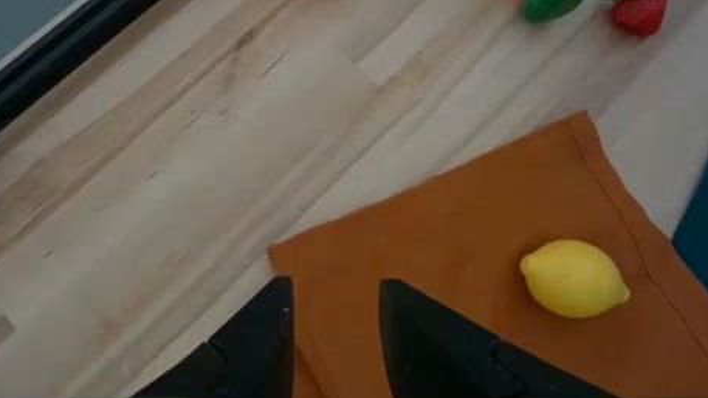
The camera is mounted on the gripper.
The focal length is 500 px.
Let's figure out how wide the lemon is. In centimetres, please. Roughly 4.7 cm
depth from camera for the orange cloth @ (446, 237)
In centimetres, please. Roughly 30.8 cm
How far into the scene is the lemon, counting from the camera in centimetres? Roughly 27.4 cm
